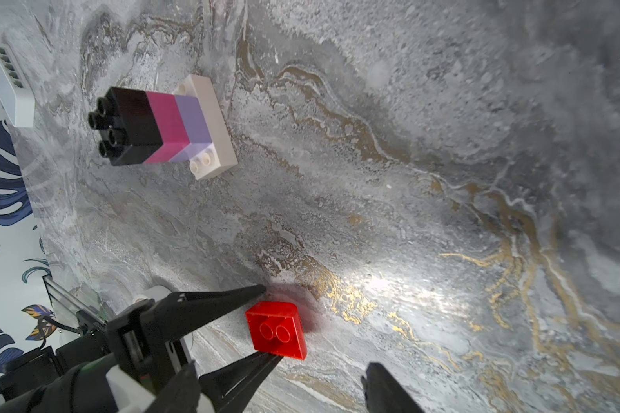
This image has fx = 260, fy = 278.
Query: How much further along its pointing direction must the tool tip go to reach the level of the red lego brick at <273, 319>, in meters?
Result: Approx. 0.086 m
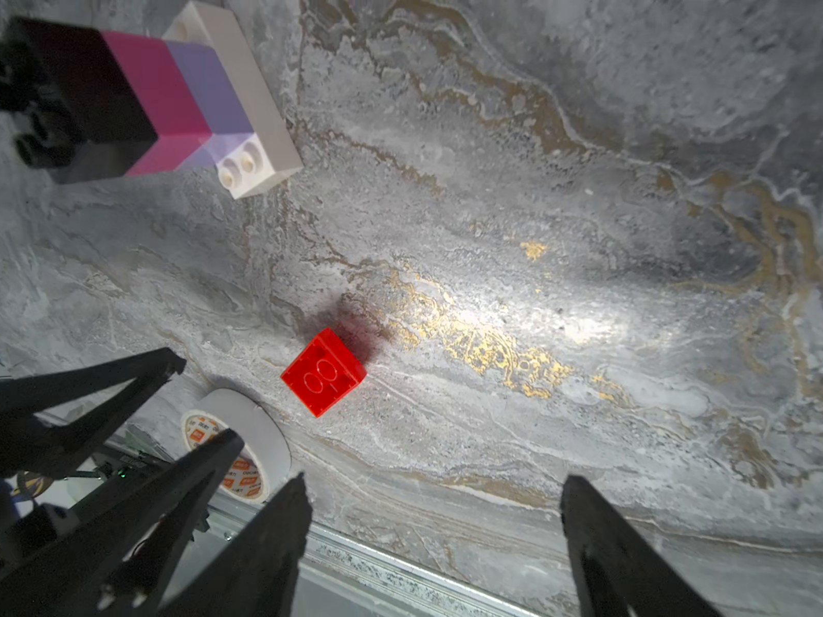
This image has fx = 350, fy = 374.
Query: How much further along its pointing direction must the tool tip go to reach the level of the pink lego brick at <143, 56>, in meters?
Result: Approx. 0.071 m
